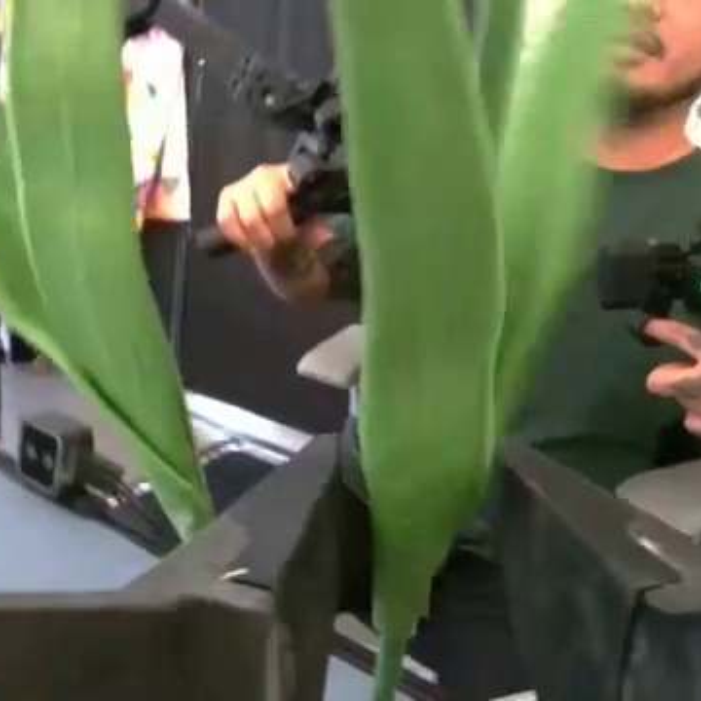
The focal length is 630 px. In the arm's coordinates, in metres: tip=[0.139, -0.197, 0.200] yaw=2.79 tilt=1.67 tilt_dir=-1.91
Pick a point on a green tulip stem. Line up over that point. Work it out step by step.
Green tulip stem: at (407, 489)
Where the gripper would land: below the image
Offset right in the image ≈ -0.004 m
Offset up in the image ≈ -0.019 m, after correcting for the viewing angle (in raw pixels, the point is above the landing spot)
Image right, in the arm's axes = (cos(yaw), sin(yaw)) = (cos(2.79), sin(2.79)) = (-0.939, 0.344)
Image up, in the arm's axes = (-sin(yaw), cos(yaw)) = (-0.344, -0.939)
Move = offset right × image right + offset up × image up = -0.004 × (-0.939, 0.344) + (-0.019) × (-0.344, -0.939) = (0.010, 0.016) m
New position = tip + move = (0.139, -0.197) + (0.010, 0.016) = (0.149, -0.181) m
Distance to move = √(0.010² + 0.016²) = 0.019 m
Lined up before moving (within 0.02 m)? 0.019 < 0.02, so yes
